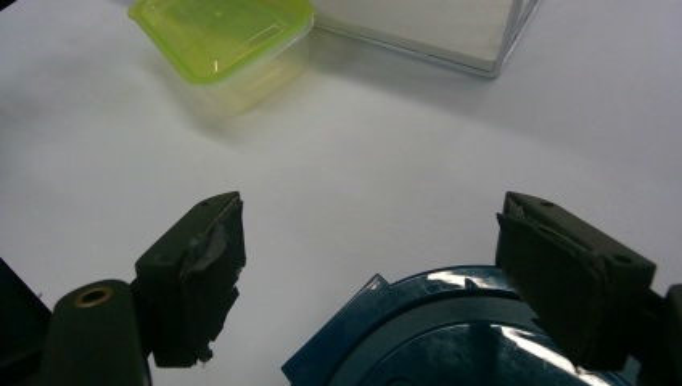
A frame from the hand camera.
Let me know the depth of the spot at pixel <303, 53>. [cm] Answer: Approx. 28.7 cm.
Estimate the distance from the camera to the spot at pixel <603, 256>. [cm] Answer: Approx. 6.4 cm.
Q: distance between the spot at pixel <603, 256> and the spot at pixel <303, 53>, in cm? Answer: Approx. 26.8 cm.
